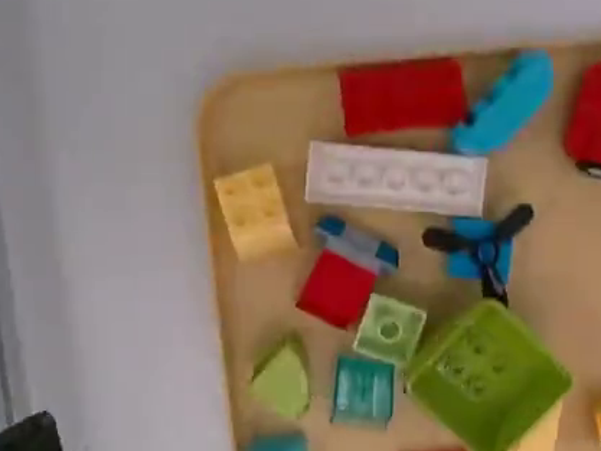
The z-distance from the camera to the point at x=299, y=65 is 31 centimetres.
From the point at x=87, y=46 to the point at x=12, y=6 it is 5 centimetres.
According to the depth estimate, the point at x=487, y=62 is 31 centimetres from the camera.
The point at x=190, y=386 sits 33 centimetres from the camera.
